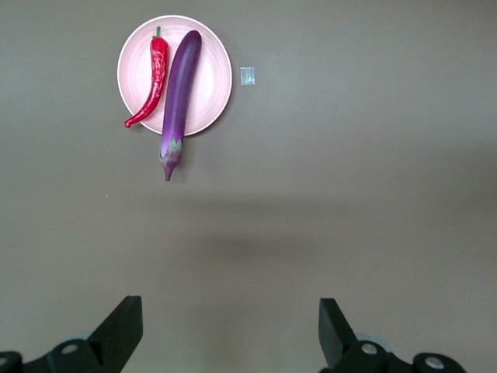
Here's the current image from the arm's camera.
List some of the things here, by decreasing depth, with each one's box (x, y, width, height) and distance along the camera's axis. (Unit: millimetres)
- clear tape piece: [240, 67, 15, 18]; 526 mm
- pink plate: [117, 16, 115, 119]; 526 mm
- red chili pepper: [124, 26, 45, 102]; 500 mm
- purple eggplant: [159, 30, 43, 151]; 491 mm

